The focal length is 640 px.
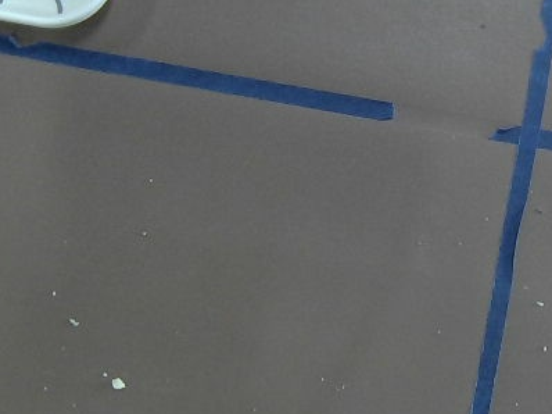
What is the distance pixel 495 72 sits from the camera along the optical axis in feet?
1.09

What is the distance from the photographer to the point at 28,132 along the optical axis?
0.34 meters

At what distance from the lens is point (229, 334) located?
33.1 cm

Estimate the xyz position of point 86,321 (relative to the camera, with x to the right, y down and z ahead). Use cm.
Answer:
(-9.7, 5.9, 33.4)

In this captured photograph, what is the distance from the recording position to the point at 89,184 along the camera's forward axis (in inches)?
13.32

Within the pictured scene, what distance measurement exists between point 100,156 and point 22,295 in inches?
3.21

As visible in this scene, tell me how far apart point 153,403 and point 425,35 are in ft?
0.78

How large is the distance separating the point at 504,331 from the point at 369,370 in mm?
74

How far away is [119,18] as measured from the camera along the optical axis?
342 millimetres

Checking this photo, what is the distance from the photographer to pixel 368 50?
0.34 metres

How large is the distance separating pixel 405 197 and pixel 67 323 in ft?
0.61

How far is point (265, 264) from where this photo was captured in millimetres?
332

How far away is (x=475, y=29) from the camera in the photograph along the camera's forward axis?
33.5 centimetres

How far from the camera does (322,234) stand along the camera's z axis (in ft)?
1.09

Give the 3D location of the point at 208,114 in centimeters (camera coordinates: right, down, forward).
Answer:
(-3.4, -4.7, 33.8)

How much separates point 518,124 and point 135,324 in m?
0.22

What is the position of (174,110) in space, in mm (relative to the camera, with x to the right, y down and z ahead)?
(-52, -49, 339)

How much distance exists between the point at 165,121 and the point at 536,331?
22.1 centimetres
